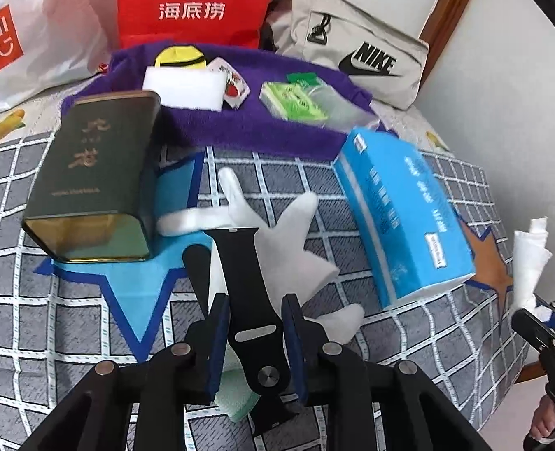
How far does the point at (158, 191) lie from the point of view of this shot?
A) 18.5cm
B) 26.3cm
A
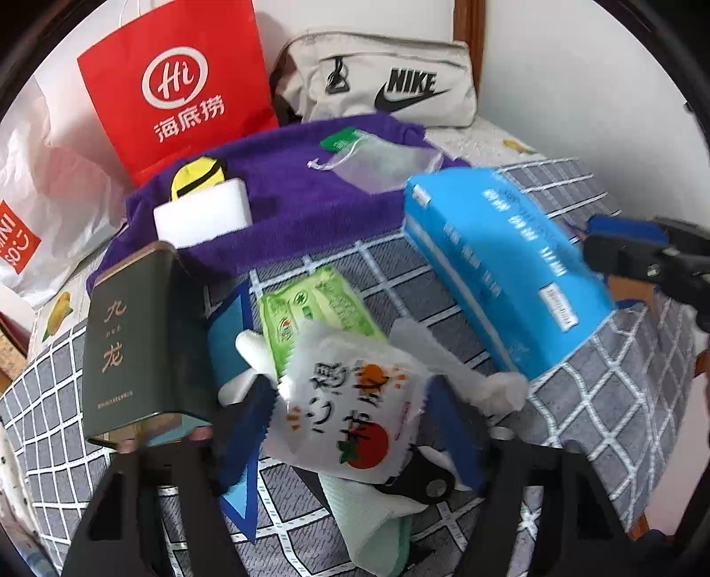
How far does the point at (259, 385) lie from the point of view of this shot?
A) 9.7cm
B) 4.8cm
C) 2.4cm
A
